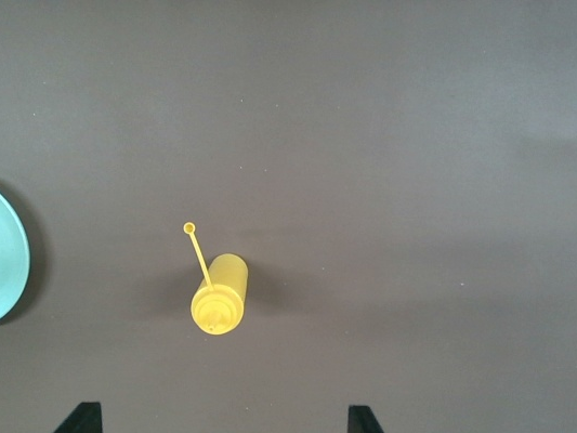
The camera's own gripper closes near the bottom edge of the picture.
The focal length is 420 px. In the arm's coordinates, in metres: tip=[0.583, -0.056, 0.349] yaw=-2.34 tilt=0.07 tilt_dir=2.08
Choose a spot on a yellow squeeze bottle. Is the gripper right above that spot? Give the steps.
Yellow squeeze bottle: pixel (221, 294)
Where the gripper would land: (250, 258)
Offset right in the picture: about -0.021 m
Offset up in the picture: about -0.007 m
Picture right, in the arm's axes = (cos(yaw), sin(yaw)) = (cos(-2.34), sin(-2.34)) = (-0.696, -0.718)
Picture up, in the arm's axes = (-sin(yaw), cos(yaw)) = (0.718, -0.696)
Move = offset right * picture right + offset up * picture up = -0.021 * (-0.696, -0.718) + (-0.007) * (0.718, -0.696) = (0.010, 0.020) m
Target = tip + move = (0.583, -0.056) + (0.010, 0.020) = (0.593, -0.036) m
Distance to move = sqrt(0.010^2 + 0.020^2) = 0.022 m
Lined up (within 0.02 m)? 0.022 >= 0.02, so no
